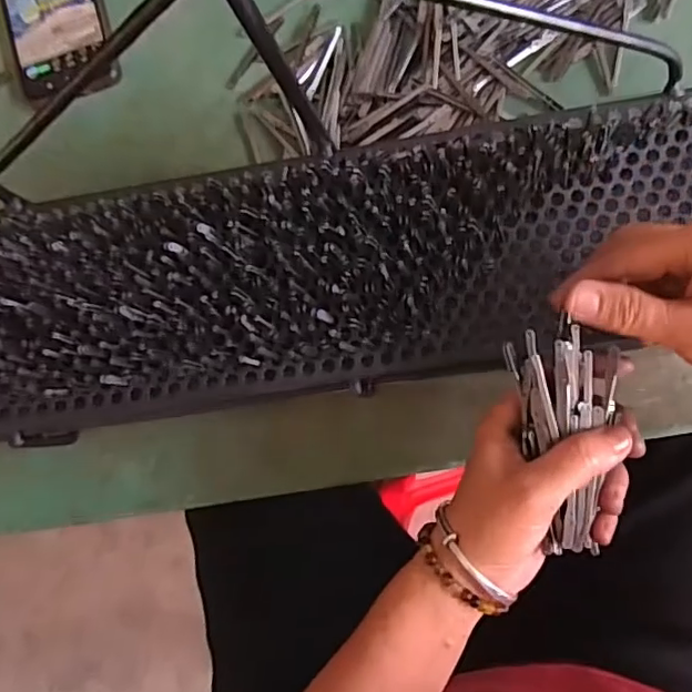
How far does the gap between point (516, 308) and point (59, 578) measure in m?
1.043

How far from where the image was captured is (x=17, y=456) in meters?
0.478

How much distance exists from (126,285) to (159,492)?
159 millimetres

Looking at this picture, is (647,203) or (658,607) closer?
(647,203)

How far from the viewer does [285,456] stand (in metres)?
0.442

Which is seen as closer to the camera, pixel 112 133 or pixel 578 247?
pixel 578 247

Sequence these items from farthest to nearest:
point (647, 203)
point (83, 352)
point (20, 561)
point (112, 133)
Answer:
point (20, 561), point (112, 133), point (83, 352), point (647, 203)

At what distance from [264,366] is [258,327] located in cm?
2.5

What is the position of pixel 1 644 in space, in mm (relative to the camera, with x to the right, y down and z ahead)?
(-577, 514, 1181)

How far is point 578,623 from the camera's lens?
412 mm

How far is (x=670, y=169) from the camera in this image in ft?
1.113

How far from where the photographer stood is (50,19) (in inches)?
20.43

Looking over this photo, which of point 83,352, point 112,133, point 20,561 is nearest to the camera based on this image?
point 83,352

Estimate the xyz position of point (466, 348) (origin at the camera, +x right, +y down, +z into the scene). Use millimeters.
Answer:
(71, 2, 353)

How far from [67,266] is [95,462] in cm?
15.2

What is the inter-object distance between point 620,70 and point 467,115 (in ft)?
0.364

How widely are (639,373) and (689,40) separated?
23.8cm

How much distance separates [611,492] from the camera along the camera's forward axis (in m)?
0.293

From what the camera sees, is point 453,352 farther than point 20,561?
No

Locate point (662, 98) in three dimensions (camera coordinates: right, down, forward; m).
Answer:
(0.187, -0.146, 0.342)

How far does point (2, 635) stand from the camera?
3.836 feet

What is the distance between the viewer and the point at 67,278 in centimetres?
39.5

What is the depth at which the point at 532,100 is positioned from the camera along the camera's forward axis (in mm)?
421
